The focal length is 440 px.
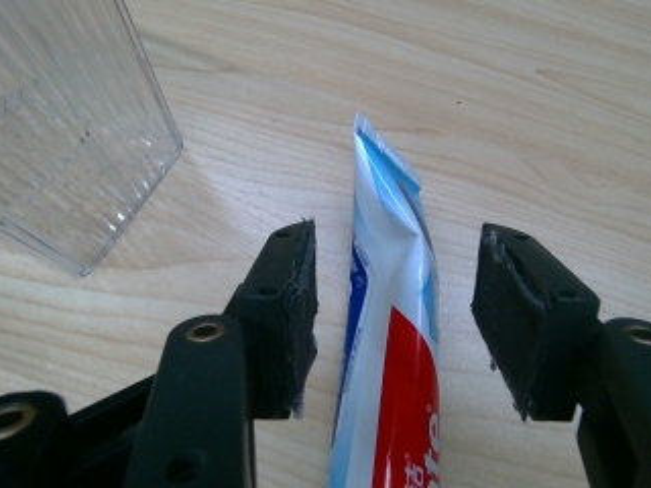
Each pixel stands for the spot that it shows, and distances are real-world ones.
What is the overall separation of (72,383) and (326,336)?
0.323 ft

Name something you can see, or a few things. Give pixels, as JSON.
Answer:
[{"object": "clear plastic container", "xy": [31, 112]}]

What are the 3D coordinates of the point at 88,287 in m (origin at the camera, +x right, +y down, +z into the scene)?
(-0.098, 0.018, 0.192)

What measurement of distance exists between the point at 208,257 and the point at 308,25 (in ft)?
0.488

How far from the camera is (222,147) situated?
22.0 centimetres

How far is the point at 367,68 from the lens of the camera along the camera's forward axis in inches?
9.38

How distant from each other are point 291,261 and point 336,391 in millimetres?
99

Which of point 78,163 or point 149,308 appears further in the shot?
point 149,308

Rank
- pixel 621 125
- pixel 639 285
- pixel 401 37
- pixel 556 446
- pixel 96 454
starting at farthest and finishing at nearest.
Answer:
pixel 401 37 > pixel 621 125 > pixel 639 285 > pixel 556 446 > pixel 96 454

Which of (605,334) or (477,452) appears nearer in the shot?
(605,334)

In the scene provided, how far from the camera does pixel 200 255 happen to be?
0.196 m

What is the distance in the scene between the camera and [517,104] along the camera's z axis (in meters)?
0.224

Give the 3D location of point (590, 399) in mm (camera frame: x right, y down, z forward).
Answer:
(43, 25, 67)

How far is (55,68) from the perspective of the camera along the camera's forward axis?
0.139 meters

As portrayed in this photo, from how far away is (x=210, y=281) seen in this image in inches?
7.51

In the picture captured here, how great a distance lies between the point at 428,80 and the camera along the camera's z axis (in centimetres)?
23.3

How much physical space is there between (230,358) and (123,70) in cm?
13.8

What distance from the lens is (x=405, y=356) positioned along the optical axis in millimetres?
133
